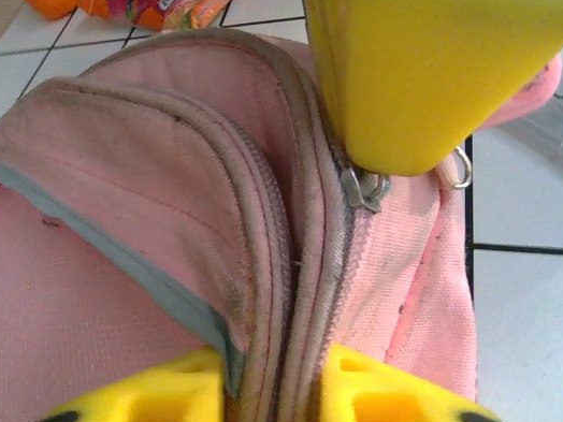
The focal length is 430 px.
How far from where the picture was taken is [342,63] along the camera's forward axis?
6.8cm

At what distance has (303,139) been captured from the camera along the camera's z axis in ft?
0.294

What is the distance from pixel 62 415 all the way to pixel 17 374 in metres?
0.102

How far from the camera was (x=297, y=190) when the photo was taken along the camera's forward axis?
3.54 inches

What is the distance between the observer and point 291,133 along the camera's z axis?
0.314 ft

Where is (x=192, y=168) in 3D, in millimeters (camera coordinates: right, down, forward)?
(-21, -10, 101)

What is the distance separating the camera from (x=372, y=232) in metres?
0.087

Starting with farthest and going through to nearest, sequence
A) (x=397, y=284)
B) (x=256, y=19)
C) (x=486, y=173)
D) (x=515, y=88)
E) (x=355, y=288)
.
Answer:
(x=256, y=19) → (x=486, y=173) → (x=397, y=284) → (x=355, y=288) → (x=515, y=88)

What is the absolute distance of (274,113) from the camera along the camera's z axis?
102 millimetres

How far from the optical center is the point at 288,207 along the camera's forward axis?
9.1 centimetres

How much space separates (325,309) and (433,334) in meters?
0.061

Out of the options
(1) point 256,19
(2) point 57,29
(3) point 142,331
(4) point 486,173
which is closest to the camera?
(3) point 142,331

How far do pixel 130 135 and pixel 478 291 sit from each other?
0.577ft

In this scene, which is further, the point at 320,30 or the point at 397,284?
the point at 397,284

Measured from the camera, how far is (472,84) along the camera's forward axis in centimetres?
6.2

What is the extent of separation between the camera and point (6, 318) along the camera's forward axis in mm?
154

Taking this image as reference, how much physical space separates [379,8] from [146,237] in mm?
84

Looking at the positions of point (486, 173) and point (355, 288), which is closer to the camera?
point (355, 288)

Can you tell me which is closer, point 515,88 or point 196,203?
point 515,88

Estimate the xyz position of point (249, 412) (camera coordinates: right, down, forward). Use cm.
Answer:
(-0.6, 3.7, 7.6)

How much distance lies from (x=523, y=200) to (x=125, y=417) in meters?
0.224

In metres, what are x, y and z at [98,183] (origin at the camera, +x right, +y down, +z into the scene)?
(-0.057, -0.009, 0.130)

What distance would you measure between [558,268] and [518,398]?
0.212 ft
